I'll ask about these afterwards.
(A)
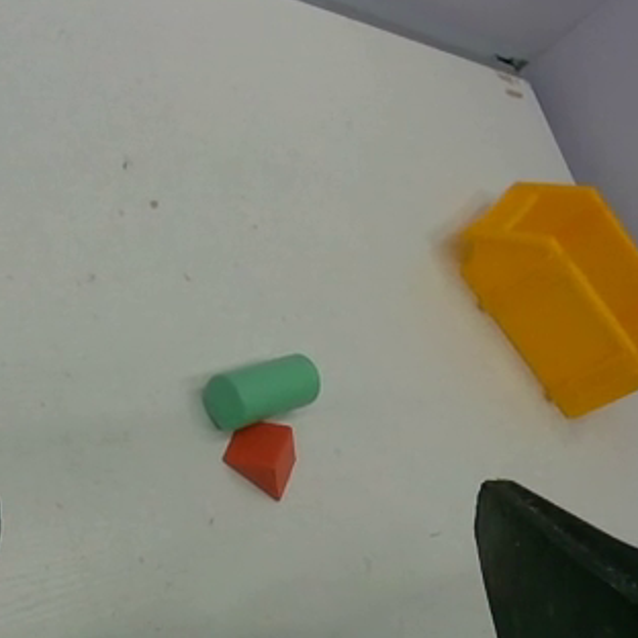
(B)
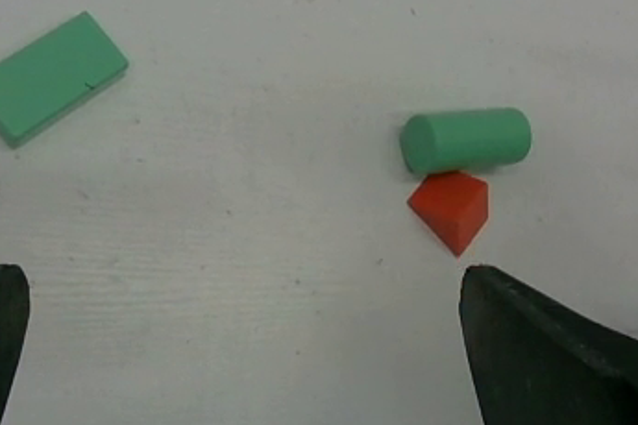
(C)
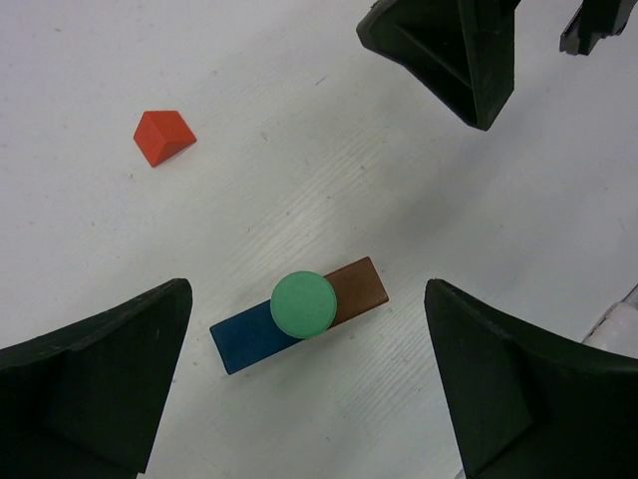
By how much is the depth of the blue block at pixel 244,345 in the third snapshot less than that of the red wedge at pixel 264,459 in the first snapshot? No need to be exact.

179 mm.

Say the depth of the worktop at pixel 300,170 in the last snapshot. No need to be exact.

304 mm.

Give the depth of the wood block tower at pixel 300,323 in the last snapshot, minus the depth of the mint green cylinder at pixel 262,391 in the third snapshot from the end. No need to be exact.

-232 mm.

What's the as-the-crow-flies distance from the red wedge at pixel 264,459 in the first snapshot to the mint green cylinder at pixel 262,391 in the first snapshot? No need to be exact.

35 mm.

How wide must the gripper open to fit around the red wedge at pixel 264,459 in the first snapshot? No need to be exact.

37 mm.

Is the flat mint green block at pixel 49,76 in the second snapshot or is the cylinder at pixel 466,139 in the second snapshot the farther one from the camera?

The cylinder.

